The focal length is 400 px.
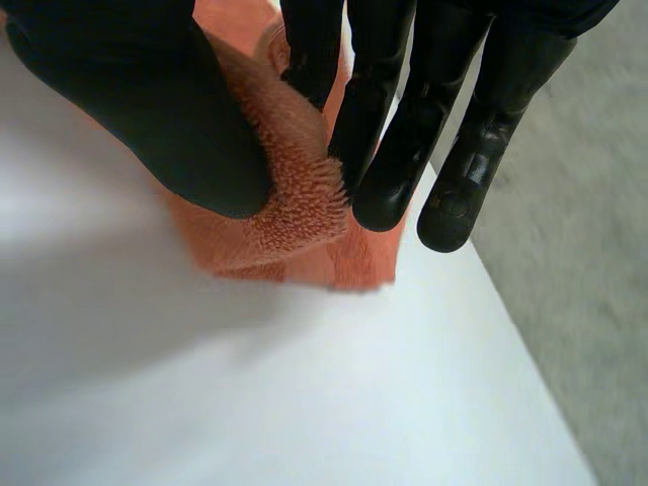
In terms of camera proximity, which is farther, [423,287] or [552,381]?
[552,381]

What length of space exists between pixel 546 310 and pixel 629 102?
263 millimetres

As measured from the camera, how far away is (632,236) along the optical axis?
45.7 cm

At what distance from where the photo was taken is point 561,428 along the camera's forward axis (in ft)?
1.637

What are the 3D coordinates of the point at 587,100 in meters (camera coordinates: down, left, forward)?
(-0.163, -0.314, 0.464)

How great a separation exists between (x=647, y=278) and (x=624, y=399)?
0.500 feet

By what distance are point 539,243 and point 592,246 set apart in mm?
58

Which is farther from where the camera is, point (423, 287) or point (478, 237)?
point (478, 237)

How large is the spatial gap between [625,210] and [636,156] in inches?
2.40

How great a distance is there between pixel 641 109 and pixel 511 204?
6.54 inches

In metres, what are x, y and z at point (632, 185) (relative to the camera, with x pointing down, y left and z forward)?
(-0.062, -0.356, 0.450)

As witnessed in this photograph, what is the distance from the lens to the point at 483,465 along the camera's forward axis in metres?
0.313

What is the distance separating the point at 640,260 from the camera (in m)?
0.456

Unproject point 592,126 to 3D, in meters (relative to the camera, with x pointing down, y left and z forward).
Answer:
(-0.134, -0.320, 0.464)

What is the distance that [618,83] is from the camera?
0.446 meters

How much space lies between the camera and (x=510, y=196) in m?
0.526

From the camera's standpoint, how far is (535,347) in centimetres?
53.2

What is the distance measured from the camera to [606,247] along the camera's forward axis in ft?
1.549

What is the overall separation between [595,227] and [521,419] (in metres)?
0.245

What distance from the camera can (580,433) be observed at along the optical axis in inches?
20.19
